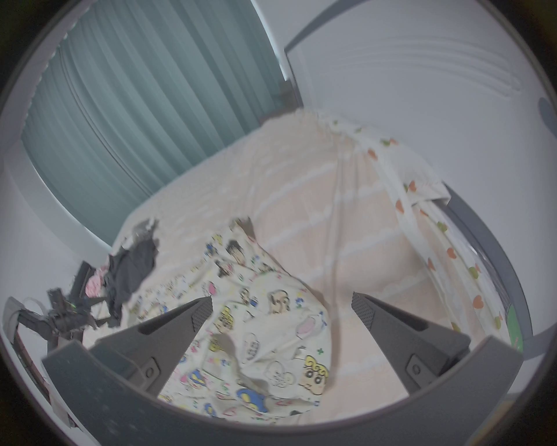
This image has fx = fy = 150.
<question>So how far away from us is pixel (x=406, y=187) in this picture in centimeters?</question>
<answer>19.5 cm</answer>
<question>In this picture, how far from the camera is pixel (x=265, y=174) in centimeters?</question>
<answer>33.5 cm</answer>
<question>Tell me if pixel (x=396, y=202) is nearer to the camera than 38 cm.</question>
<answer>yes</answer>
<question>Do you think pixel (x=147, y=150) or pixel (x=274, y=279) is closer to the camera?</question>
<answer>pixel (x=274, y=279)</answer>
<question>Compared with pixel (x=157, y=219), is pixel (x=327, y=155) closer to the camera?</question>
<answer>yes</answer>
